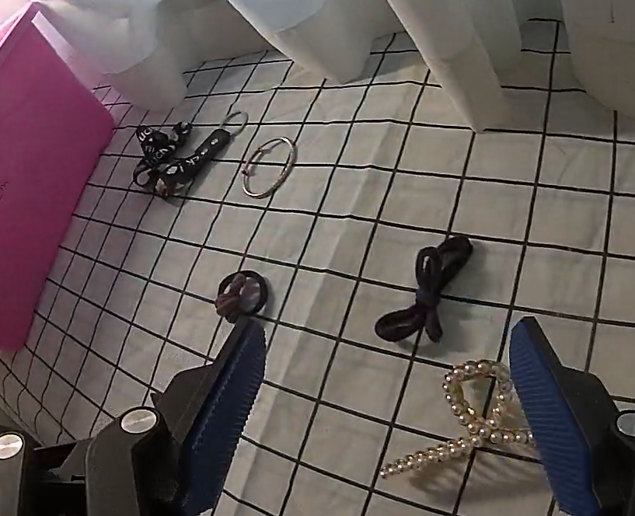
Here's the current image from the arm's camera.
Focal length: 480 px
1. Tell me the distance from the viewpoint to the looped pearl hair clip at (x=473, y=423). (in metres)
About 0.223 m.
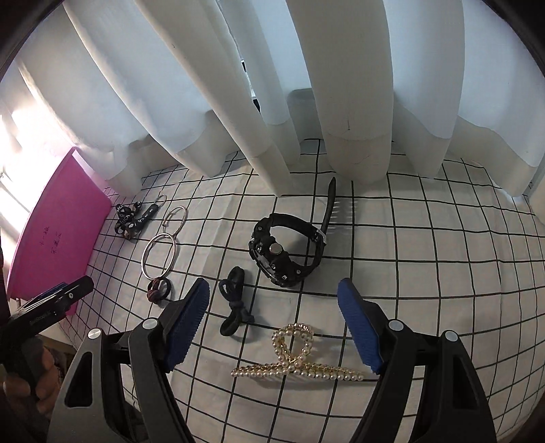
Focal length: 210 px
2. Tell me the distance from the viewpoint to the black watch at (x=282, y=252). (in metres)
About 0.168 m.
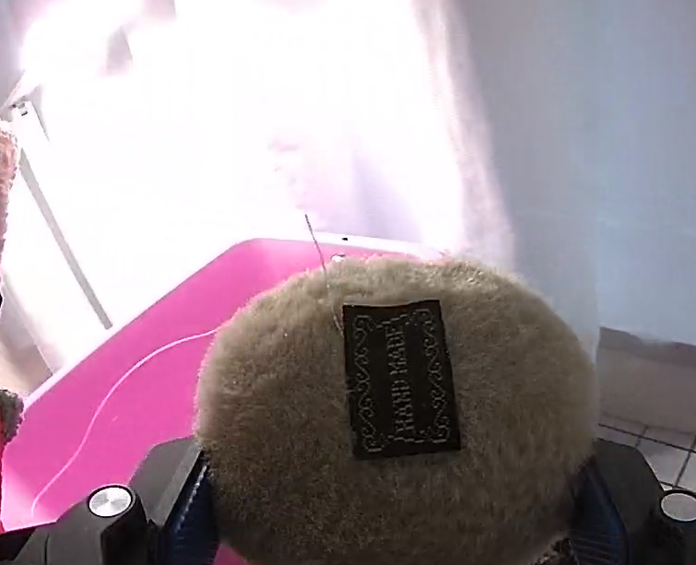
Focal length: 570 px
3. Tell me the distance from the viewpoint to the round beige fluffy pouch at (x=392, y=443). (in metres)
About 0.079 m.
